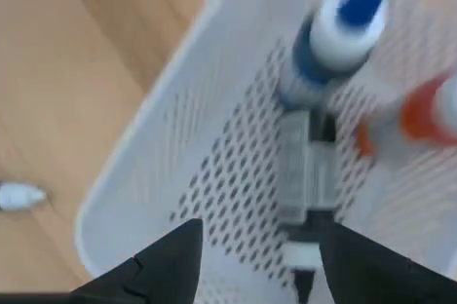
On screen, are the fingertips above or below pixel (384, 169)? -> Below
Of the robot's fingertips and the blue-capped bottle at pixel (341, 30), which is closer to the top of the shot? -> The blue-capped bottle at pixel (341, 30)
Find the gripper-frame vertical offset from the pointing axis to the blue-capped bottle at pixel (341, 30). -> 66 millimeters up
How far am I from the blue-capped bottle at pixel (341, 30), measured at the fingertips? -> Roughly 85 millimeters
